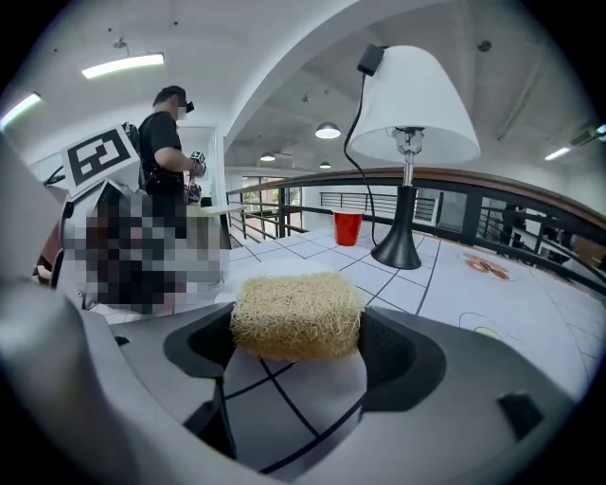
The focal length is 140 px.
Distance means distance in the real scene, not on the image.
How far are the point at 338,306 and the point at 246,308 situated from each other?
0.166ft

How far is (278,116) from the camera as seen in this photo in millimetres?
3401

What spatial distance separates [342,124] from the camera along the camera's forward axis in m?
3.866

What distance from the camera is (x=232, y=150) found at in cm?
424.3

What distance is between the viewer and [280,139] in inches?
185.75

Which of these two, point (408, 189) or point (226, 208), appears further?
point (226, 208)

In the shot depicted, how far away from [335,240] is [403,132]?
0.247 meters

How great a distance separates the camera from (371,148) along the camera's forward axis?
0.229 metres

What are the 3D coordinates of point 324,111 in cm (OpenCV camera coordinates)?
(66.6, -359.1, 323.9)

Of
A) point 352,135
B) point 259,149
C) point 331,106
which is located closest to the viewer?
point 352,135

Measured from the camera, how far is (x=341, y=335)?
0.067m

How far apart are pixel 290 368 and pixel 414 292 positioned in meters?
0.171

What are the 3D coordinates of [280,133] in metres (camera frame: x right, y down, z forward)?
(-0.698, -3.688, 4.340)

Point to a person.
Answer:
[165, 141]

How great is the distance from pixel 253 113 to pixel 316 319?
257.8 centimetres

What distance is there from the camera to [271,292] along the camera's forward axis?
8.2 cm

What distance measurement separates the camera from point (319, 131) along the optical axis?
2431 mm

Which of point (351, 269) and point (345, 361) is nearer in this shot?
point (345, 361)
